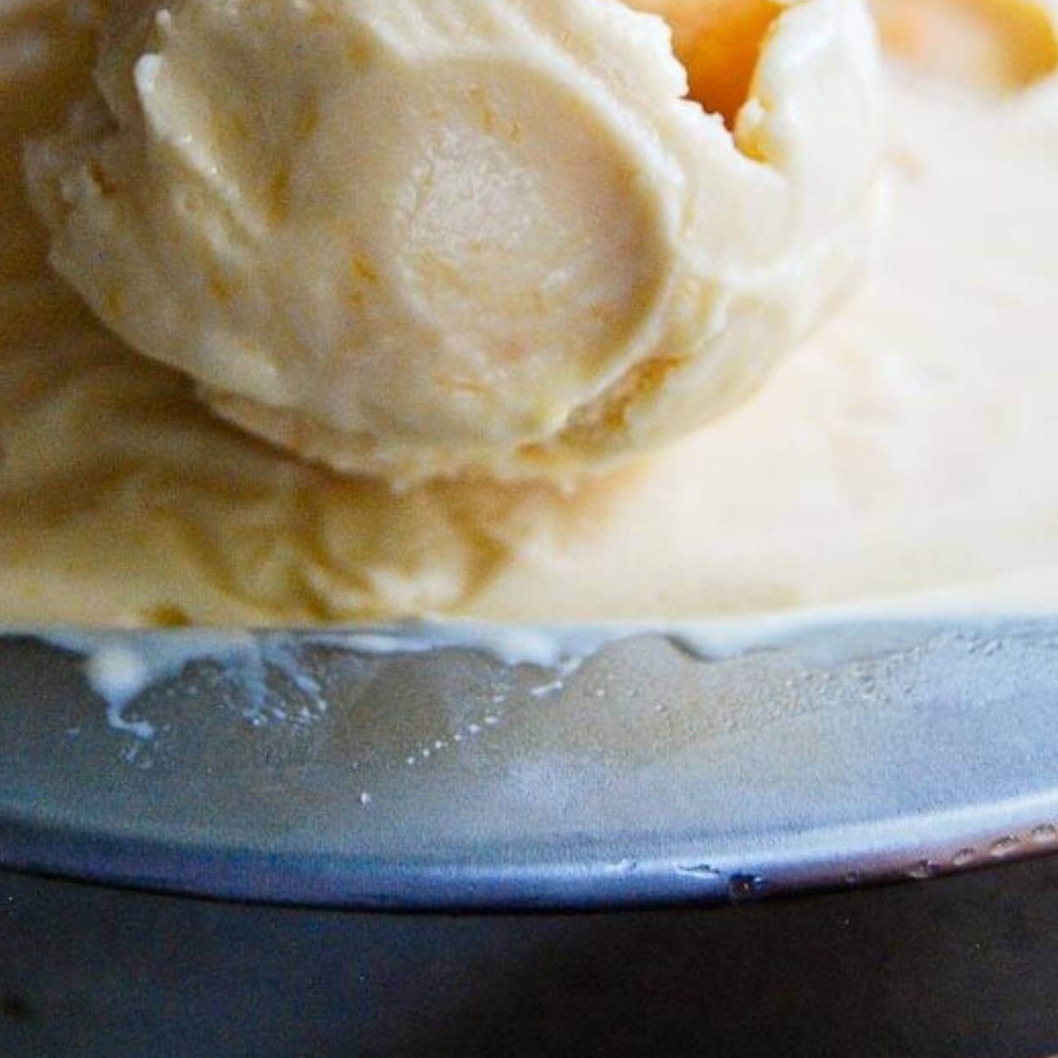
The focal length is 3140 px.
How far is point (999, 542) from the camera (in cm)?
22.3
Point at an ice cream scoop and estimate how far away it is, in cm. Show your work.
Pixel: (464, 97)
Edges: (101, 47), (870, 147)
Span in the image = sqrt((870 - 101)^2 + (147 - 47)^2) = 775 px
True span ≈ 5.3 cm
Depth = focal length * true span / span in the image = 3140 * 5.3 / 775 = 21.5 cm
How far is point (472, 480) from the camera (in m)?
0.227
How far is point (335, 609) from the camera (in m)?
0.217
